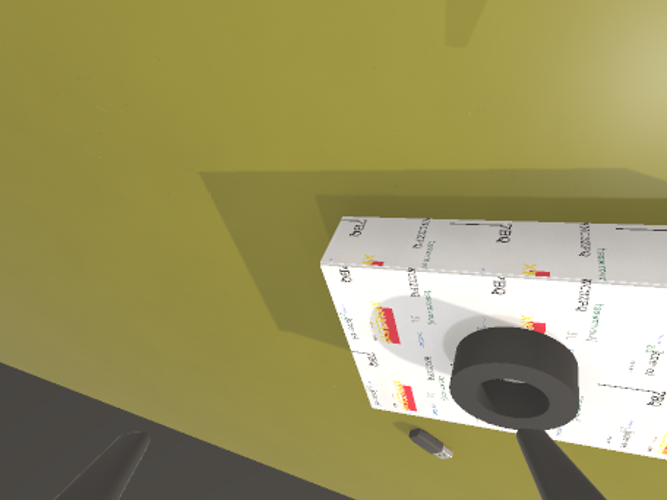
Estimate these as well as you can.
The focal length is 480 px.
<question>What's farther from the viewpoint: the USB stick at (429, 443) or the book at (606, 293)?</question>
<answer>the USB stick</answer>
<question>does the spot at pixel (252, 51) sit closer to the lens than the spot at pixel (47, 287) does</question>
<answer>yes</answer>
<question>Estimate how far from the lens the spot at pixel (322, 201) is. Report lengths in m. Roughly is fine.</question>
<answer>0.24 m</answer>
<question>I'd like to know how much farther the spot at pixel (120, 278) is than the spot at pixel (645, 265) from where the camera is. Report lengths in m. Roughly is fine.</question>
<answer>0.18 m</answer>
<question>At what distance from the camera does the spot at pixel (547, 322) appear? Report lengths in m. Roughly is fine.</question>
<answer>0.19 m</answer>
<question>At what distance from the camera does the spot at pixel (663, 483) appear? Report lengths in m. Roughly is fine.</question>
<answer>0.31 m</answer>
